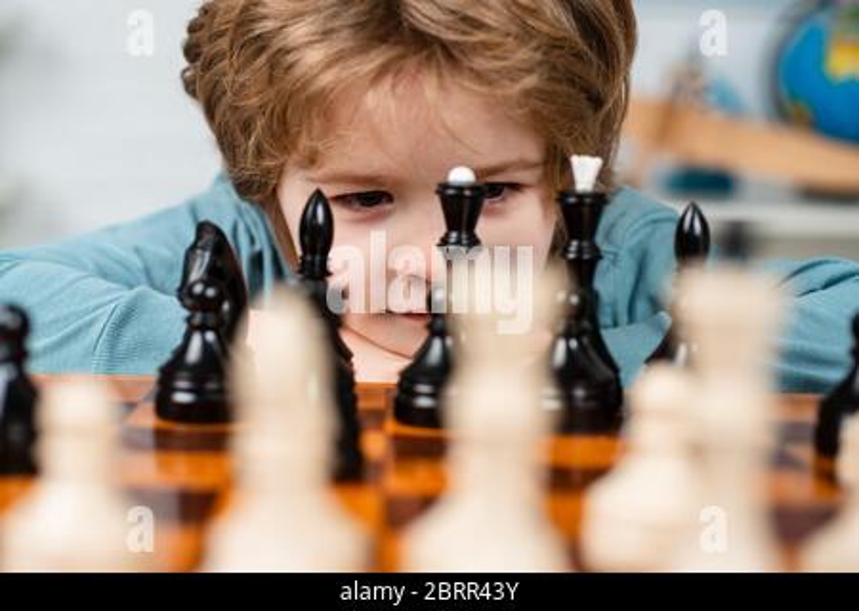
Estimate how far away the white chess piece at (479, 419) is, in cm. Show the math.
Edges: (551, 266), (549, 572)
Real size ~ 8.4 cm
Size in the image = sqrt((551 - 549)**2 + (572 - 266)**2) = 306 px
Focal length ~ 1940 px
Distance = focal length * real size / size in the image = 1940 * 8.4 / 306 = 53.3 cm
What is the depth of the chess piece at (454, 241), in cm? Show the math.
Edges: (469, 169), (414, 427)
Real size ~ 8.7 cm
Size in the image = sqrt((469 - 414)**2 + (427 - 169)**2) = 264 px
Distance = focal length * real size / size in the image = 1940 * 8.7 / 264 = 63.9 cm
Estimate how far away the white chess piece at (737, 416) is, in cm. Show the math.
Edges: (731, 265), (729, 572)
Real size ~ 8.7 cm
Size in the image = sqrt((731 - 729)**2 + (572 - 265)**2) = 307 px
Distance = focal length * real size / size in the image = 1940 * 8.7 / 307 = 55.0 cm
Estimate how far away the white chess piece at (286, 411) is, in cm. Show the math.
Edges: (286, 284), (286, 572)
Real size ~ 7.9 cm
Size in the image = 572 - 284 = 288 px
Distance = focal length * real size / size in the image = 1940 * 7.9 / 288 = 53.2 cm
